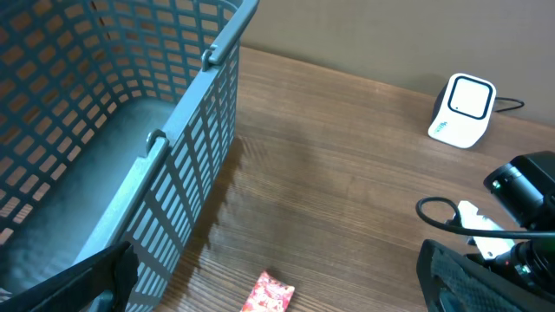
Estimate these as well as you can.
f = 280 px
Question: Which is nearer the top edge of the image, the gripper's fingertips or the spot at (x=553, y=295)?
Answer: The gripper's fingertips.

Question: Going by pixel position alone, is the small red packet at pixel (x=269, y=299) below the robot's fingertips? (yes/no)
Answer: Yes.

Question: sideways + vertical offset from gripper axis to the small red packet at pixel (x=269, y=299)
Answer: Left by 1.1 cm; down by 25.9 cm.

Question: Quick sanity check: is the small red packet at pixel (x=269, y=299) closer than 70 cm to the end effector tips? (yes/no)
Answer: Yes.

